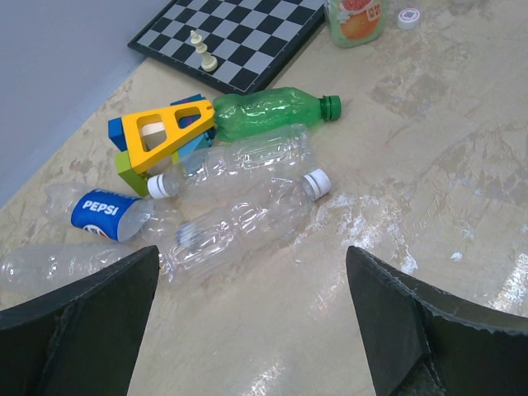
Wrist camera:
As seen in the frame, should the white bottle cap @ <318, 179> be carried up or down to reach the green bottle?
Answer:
up
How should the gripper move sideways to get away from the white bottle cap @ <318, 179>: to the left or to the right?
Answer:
left
